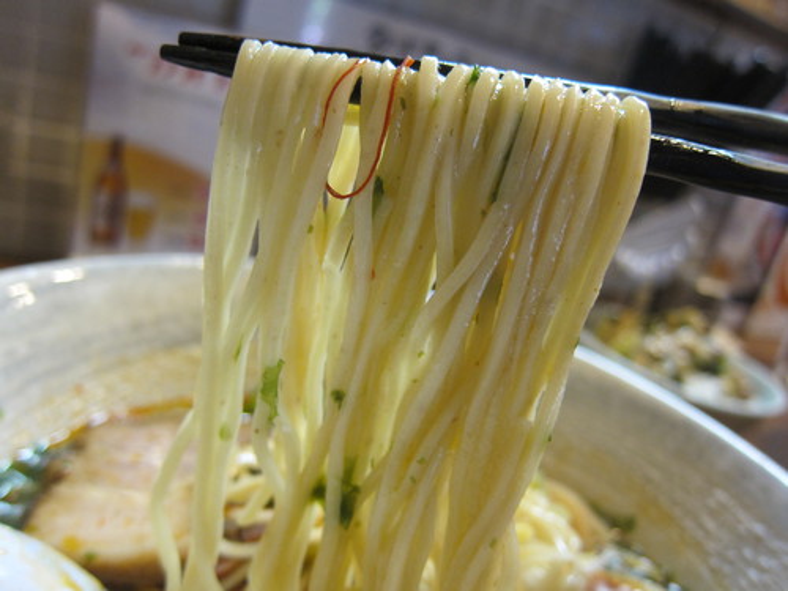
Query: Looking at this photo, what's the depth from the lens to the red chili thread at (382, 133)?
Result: Looks like 6.1in.
